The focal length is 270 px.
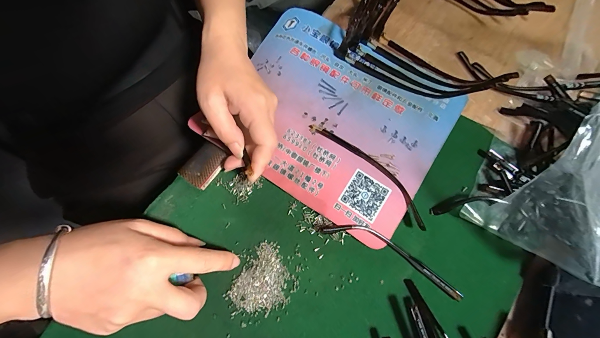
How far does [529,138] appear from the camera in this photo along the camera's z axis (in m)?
0.28

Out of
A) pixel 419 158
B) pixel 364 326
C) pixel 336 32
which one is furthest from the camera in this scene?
pixel 336 32

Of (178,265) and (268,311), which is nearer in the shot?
(178,265)

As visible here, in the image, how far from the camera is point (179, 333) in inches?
9.03

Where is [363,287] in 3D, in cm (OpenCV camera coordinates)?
(5.7, 10.6, 24.1)

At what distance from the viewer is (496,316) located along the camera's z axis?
23.4 cm

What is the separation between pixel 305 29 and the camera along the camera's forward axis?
12.51 inches

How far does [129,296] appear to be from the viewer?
0.589 feet

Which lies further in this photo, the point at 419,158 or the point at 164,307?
the point at 419,158

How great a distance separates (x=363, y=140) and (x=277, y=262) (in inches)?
5.76

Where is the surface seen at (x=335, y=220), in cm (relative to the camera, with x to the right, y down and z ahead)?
(3.4, 4.8, 25.1)

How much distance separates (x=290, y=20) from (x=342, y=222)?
247 mm

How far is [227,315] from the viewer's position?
0.770ft

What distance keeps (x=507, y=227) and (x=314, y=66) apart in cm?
24.5

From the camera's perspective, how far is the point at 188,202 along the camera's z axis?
26.5 centimetres

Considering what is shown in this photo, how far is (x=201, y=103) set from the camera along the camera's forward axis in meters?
0.23

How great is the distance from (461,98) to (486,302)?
0.20m

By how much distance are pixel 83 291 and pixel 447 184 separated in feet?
1.01

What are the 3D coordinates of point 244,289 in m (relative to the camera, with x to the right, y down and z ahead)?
(-0.049, 0.106, 0.238)

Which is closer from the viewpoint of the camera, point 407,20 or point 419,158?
point 419,158

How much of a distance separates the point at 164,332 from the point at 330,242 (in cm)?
16.1

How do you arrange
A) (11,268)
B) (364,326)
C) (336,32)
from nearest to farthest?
(11,268)
(364,326)
(336,32)

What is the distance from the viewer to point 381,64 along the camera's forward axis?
302mm
